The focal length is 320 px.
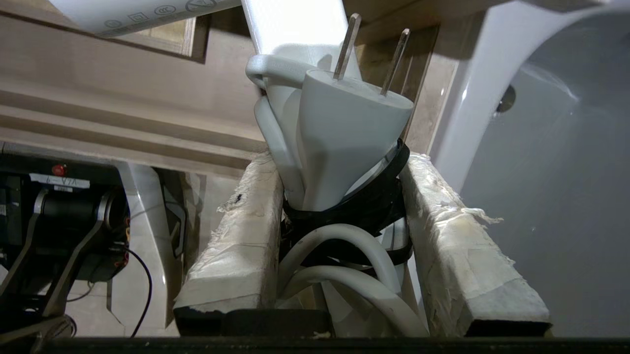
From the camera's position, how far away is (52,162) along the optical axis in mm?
728

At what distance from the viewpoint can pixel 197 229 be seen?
1.059 m

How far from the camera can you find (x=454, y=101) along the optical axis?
1.556ft

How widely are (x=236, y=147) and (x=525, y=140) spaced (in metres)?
0.765

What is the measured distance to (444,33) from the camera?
0.451 metres

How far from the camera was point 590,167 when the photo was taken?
0.858 meters

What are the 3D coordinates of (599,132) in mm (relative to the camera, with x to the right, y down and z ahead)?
(776, -124, 849)

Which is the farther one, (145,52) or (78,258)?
(78,258)

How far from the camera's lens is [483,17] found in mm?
433

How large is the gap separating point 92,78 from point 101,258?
56.0 centimetres

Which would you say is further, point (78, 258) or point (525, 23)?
point (78, 258)

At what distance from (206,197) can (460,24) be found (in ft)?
2.863

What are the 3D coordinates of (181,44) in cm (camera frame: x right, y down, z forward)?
(-25.6, -25.4, 59.5)

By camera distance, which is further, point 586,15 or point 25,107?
point 25,107

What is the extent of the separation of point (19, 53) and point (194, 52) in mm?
349

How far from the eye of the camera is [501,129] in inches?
32.72

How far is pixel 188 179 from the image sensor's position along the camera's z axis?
3.327 feet

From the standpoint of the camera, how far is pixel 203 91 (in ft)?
2.348

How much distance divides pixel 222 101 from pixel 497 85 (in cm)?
55.5

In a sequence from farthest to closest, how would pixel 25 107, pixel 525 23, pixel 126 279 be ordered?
pixel 126 279 > pixel 25 107 > pixel 525 23

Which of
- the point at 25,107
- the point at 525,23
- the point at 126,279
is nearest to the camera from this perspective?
the point at 525,23

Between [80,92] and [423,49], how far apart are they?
70.8 centimetres

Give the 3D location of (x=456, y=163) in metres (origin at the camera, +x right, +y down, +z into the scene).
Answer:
(0.219, -0.021, 0.488)
